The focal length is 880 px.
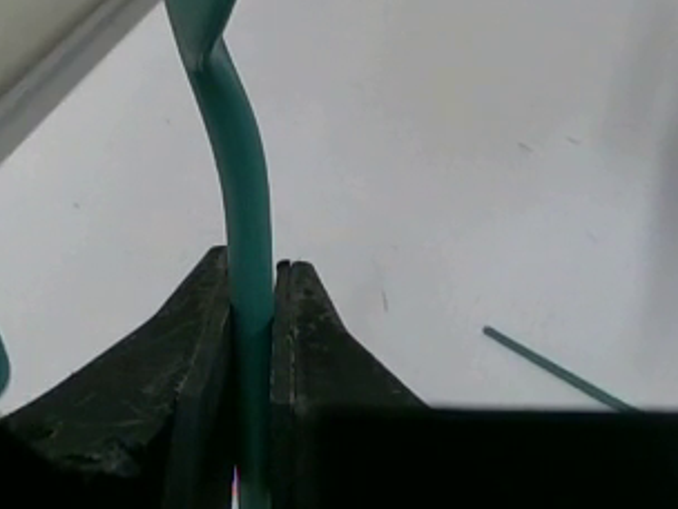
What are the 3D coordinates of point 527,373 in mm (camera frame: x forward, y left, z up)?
(478, -100, -63)

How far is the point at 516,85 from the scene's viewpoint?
0.637 meters

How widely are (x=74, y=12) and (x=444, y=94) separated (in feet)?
0.925

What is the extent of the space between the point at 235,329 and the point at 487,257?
1.361ft

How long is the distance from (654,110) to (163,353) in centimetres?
59.7

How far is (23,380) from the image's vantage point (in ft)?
1.452

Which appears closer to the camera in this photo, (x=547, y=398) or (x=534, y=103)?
(x=547, y=398)

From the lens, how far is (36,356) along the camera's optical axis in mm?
453

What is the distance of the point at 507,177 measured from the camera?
1.881ft

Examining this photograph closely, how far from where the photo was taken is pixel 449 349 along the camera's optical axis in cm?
48.4

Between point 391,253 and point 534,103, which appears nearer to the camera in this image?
point 391,253

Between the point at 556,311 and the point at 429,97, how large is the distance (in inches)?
7.50

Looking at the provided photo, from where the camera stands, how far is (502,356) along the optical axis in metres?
0.484

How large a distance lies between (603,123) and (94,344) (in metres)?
0.377

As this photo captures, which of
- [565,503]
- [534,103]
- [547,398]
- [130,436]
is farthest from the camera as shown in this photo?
[534,103]

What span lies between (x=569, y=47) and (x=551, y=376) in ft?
0.995

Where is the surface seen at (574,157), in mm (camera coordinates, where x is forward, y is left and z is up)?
(592, -157, 66)

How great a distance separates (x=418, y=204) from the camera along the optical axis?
55.1 cm

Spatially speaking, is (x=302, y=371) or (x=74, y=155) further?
(x=74, y=155)

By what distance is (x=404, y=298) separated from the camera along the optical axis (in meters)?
0.503

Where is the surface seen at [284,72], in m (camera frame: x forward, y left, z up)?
(0.622, 0.039, 0.131)

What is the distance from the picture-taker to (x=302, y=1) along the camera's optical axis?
0.682 metres

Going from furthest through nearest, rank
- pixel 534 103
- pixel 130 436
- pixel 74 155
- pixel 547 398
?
pixel 534 103 > pixel 74 155 > pixel 547 398 > pixel 130 436
